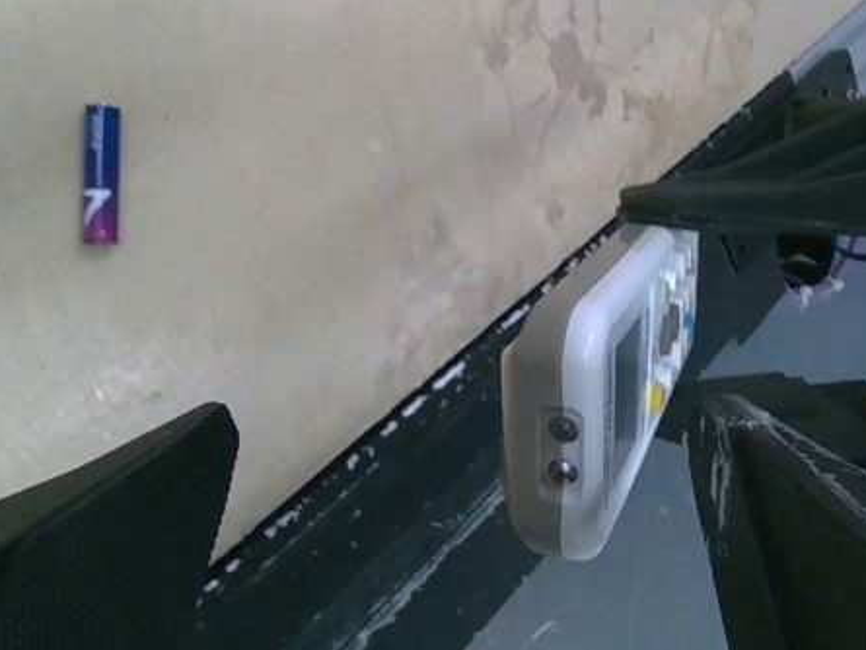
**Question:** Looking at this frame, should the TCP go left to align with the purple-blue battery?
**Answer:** yes

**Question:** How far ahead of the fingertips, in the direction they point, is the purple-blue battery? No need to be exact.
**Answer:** 4 inches

